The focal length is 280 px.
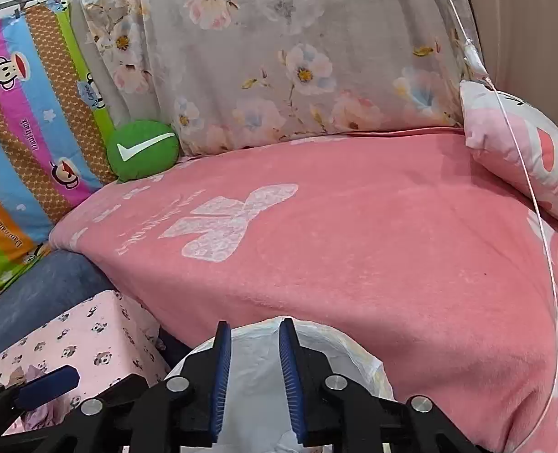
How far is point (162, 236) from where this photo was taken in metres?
0.541

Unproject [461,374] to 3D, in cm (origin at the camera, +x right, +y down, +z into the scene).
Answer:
(19.5, 14.4, 21.9)

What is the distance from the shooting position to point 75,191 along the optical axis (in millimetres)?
998

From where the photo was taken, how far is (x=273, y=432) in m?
0.365

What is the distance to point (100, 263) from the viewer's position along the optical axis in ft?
2.115

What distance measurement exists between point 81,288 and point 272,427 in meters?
0.702

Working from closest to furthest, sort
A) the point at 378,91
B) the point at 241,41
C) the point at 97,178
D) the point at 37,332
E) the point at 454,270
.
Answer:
the point at 454,270
the point at 37,332
the point at 378,91
the point at 241,41
the point at 97,178

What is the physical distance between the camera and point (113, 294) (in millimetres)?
496

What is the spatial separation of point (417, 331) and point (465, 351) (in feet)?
0.187

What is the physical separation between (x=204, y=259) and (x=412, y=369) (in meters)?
0.333

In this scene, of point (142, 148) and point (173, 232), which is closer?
point (173, 232)

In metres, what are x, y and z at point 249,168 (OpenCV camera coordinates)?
(-0.082, -0.168, 0.802)

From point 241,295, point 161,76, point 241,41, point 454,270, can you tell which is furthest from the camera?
point 161,76

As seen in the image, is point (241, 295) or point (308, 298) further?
point (241, 295)

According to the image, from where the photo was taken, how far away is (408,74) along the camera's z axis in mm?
651

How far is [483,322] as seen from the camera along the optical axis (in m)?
0.220

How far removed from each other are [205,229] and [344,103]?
0.586 metres

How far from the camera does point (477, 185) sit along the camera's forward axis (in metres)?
0.419

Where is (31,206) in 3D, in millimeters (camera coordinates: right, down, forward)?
(-971, -120, 802)

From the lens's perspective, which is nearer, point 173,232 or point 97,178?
point 173,232

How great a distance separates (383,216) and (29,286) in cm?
106.0

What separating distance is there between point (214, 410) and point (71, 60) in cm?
146.7

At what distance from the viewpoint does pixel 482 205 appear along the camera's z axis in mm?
371
